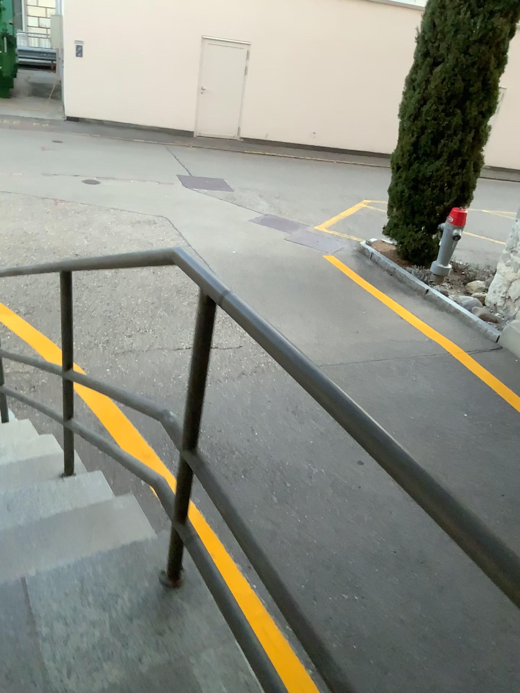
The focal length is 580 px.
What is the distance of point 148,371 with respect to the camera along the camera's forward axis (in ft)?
13.7

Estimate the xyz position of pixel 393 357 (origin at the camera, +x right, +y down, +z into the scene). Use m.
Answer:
(1.12, 0.15, 4.84)

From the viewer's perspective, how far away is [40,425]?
3410 mm

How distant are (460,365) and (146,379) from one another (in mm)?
2657

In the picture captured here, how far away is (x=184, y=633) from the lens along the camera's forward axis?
149 cm

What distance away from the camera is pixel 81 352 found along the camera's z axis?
4.41 m

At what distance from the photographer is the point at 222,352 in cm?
455

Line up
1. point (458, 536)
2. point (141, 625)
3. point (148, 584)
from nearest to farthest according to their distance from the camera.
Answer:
1. point (458, 536)
2. point (141, 625)
3. point (148, 584)

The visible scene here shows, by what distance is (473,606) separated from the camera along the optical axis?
2.79 m

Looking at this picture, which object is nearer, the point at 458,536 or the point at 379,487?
the point at 458,536

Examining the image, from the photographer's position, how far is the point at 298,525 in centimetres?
309

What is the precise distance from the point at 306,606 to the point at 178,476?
4.93 ft

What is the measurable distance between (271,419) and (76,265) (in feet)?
7.62

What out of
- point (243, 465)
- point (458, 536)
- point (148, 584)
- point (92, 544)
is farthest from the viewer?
point (243, 465)

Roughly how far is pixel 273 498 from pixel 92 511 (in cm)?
142

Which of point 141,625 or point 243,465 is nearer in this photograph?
point 141,625

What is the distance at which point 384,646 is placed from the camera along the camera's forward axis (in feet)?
8.32

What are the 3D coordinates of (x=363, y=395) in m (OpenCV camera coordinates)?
(0.77, 0.42, 4.28)

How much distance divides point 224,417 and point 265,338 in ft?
9.66

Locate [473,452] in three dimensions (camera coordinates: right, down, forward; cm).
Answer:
(143, 75, 384)

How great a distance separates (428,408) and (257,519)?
1798 mm

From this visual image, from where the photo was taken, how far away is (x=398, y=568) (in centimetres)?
292
